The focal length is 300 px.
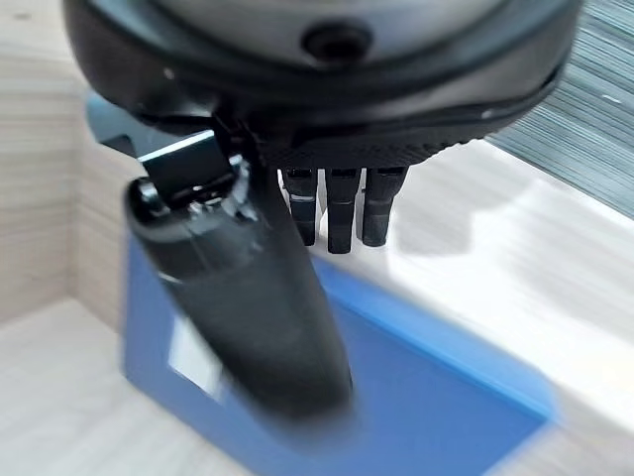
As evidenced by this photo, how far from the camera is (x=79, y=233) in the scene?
1.050 feet

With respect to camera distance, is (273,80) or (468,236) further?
(468,236)

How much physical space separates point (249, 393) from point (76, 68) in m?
0.305

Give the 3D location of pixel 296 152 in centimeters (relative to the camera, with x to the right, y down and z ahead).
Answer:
(-0.4, -2.0, 6.3)

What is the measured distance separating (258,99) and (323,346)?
0.056 meters

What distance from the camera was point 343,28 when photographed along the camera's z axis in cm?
4.1

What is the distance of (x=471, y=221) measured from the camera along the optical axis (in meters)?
0.158

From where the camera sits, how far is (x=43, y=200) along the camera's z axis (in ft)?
0.936

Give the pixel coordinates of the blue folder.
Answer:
[416, 388]

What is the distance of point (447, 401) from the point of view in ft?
0.496

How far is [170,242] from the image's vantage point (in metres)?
0.054

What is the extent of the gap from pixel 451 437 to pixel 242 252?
16.5 centimetres

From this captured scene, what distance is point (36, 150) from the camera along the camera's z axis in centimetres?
25.7

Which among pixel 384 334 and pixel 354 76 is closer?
pixel 354 76

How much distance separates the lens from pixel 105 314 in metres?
0.357

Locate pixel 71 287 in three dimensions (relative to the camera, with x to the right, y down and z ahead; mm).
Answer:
(-294, 48, 364)

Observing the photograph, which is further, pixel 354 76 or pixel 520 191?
pixel 520 191
